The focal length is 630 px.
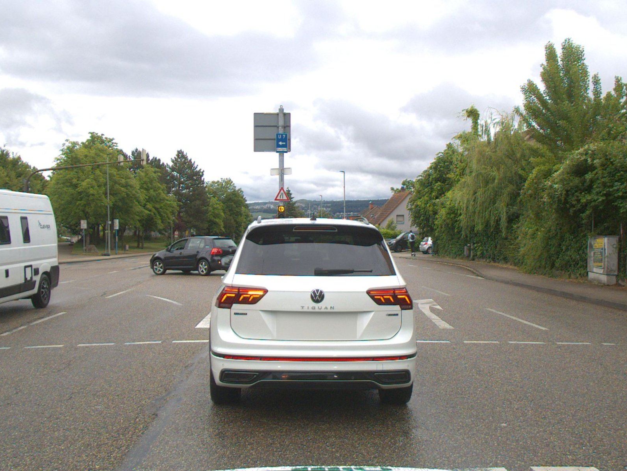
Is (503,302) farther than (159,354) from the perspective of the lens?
Yes

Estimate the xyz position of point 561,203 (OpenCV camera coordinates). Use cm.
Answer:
(774, -96, 1981)

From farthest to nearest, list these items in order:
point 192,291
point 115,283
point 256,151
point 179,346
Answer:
point 256,151 > point 115,283 > point 192,291 > point 179,346

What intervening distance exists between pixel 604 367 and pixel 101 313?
30.4 feet

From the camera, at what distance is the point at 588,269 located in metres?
20.6

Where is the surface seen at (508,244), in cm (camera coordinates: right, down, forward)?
(1016, 43, 3301)

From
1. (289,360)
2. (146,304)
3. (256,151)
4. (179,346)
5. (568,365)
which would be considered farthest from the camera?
(256,151)

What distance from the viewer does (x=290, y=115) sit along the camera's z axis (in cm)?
3414

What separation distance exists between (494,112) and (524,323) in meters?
23.7

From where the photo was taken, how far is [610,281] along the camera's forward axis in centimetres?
1904

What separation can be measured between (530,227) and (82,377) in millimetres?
23295

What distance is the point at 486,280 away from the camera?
2208 cm

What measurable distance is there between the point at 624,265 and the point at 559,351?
39.3ft

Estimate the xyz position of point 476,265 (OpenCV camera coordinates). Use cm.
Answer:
(841, 148, 3269)

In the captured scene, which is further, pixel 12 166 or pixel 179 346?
pixel 12 166

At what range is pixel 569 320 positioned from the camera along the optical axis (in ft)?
38.6

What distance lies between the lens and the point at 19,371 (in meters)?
7.21

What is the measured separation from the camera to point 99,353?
27.4 ft

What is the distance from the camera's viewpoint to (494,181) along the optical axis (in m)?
32.4

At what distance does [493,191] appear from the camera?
31.4 meters

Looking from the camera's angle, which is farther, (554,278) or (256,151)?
(256,151)

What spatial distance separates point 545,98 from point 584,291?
323 inches

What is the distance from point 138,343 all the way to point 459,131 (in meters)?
33.3
